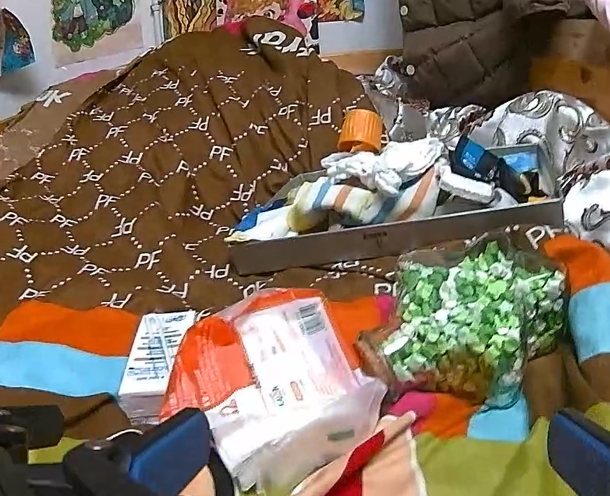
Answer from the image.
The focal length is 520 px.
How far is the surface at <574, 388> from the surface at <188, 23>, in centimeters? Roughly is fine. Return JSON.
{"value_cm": 142}

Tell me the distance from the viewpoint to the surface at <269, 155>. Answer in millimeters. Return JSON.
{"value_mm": 1028}

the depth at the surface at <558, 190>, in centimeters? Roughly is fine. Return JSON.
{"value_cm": 70}

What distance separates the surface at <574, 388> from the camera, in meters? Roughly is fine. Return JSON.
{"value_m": 0.40}

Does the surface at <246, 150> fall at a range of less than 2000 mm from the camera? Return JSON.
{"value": true}

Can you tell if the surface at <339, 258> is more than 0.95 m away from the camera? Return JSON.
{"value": false}

